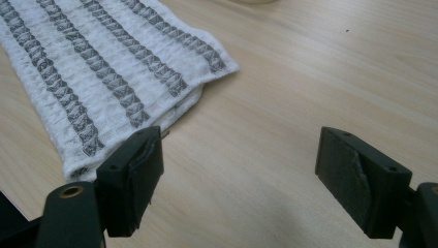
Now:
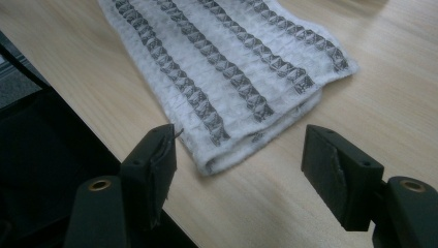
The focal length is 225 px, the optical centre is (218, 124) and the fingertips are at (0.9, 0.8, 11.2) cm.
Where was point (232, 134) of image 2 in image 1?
[106, 143]
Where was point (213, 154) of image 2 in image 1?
[81, 164]
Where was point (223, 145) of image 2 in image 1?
[97, 154]
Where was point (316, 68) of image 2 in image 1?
[190, 71]
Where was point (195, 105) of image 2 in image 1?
[74, 120]
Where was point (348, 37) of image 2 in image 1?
[237, 40]
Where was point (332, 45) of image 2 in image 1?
[211, 49]
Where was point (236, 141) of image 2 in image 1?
[108, 149]
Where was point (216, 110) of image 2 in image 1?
[93, 121]
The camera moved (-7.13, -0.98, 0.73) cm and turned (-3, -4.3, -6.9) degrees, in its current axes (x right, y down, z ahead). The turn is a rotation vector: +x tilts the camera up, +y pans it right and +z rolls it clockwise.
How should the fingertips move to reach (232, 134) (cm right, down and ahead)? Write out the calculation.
Match in image 1: (106, 143)
Lens distortion: small
Corrected for the turn = (106, 143) rotated by (3, 4.3, 6.9) degrees = (126, 119)
Disparity in x = 126 − 232 = -106 px
Pixels from centre = 126 − 218 = -92 px
Depth = (focal length × move right − pixels from centre × move ahead) / disparity = (225 × (-7.13) − (-92) × 0.73) / (-106) = (-1604.25 − (-67.16)) / (-106) = -1537.09 / (-106) = 14.5 cm
Right of the camera = (x − centre x) × depth / focal length = (232 − 218) × 14.5 / 225 = 0.9 cm
Down from the camera = (y − centre y) × depth / focal length = (134 − 124) × 14.5 / 225 = 0.6 cm
From the fingertips = (right, down, depth) − fingertips = (0.9, 0.6, 14.5) − (0.9, 0.8, 11.2) = (0.0, -0.2, 3.3) cm
Between the fingers? no
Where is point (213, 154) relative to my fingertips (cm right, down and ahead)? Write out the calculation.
Match in image 1: (81, 164)
Lens distortion: small
Corrected for the turn = (81, 164) rotated by (3, 4.3, 6.9) degrees = (101, 136)
Disparity in x = 101 − 213 = -112 px
Pixels from centre = 101 − 218 = -117 px
Depth = (focal length × move right − pixels from centre × move ahead) / disparity = (225 × (-7.13) − (-117) × 0.73) / (-112) = (-1604.25 − (-85.41)) / (-112) = -1518.84 / (-112) = 13.6 cm
Right of the camera = (x − centre x) × depth / focal length = (213 − 218) × 13.6 / 225 = -0.3 cm
Down from the camera = (y − centre y) × depth / focal length = (154 − 124) × 13.6 / 225 = 1.8 cm
From the fingertips = (right, down, depth) − fingertips = (-0.3, 1.8, 13.6) − (0.9, 0.8, 11.2) = (-1.2, 1.0, 2.4) cm
Between the fingers? no
